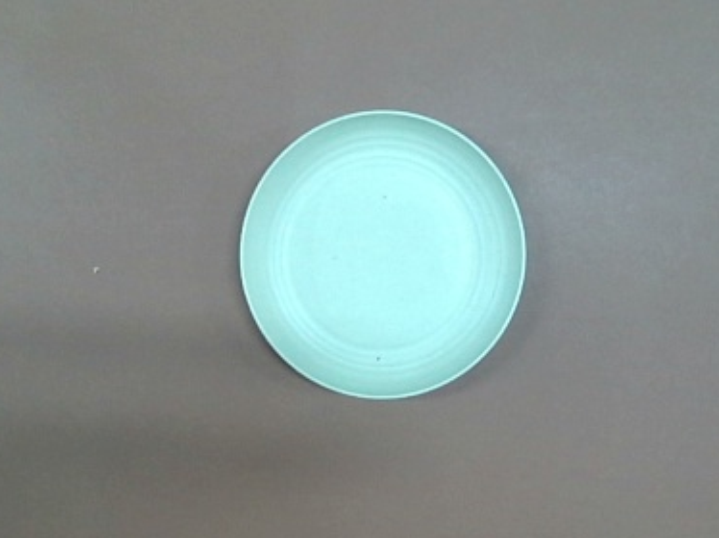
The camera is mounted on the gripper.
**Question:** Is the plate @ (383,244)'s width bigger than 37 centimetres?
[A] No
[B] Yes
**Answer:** A

